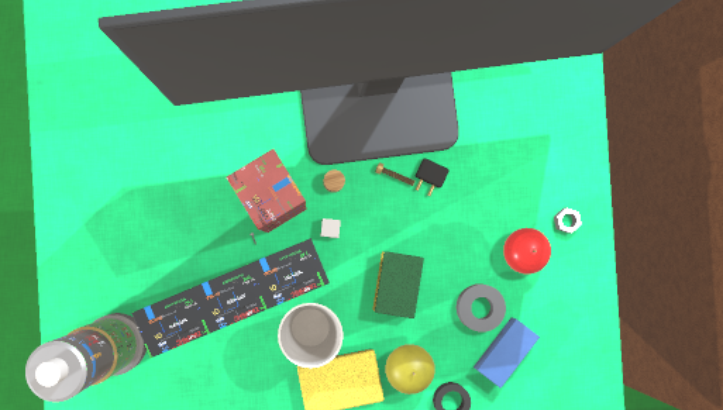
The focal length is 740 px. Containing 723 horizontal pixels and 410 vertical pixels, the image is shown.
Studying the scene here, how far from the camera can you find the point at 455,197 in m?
1.091

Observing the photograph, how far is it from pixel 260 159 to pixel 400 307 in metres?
0.316

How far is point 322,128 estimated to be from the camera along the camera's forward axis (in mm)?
1073

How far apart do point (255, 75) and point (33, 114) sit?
42.8 cm

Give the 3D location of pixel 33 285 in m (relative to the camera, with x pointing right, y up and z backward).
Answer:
(-0.869, -0.212, -1.922)

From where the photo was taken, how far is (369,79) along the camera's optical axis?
92.3 centimetres

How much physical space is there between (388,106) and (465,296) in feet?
0.965

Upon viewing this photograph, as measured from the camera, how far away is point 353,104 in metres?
1.078

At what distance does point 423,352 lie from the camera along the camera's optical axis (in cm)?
102.7

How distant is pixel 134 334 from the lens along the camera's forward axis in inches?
39.91

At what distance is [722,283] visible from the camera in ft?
3.797

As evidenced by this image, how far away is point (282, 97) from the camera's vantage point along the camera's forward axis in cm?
108.2

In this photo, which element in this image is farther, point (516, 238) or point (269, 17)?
point (516, 238)

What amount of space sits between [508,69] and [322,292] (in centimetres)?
42.3

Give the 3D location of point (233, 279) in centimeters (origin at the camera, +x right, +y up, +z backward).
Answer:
(-13.6, -7.9, -78.3)
